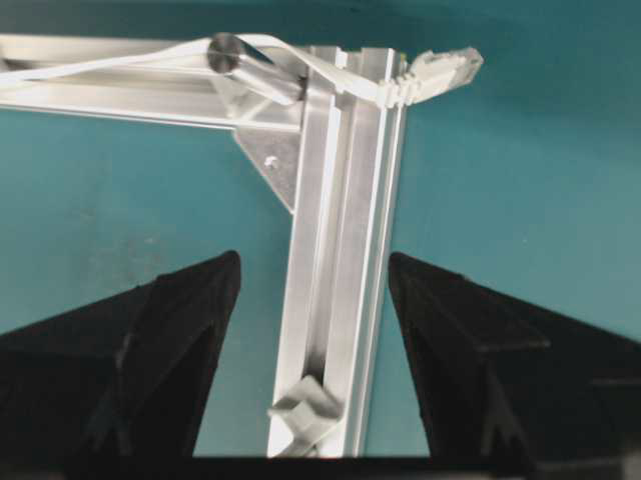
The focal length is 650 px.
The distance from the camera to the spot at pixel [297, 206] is 0.226 m.
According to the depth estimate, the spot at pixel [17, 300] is 0.314 m from the camera.
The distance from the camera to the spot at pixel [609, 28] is 0.214 m.
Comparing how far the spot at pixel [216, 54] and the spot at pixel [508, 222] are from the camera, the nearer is the spot at pixel [216, 54].
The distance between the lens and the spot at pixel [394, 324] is 0.245 m.
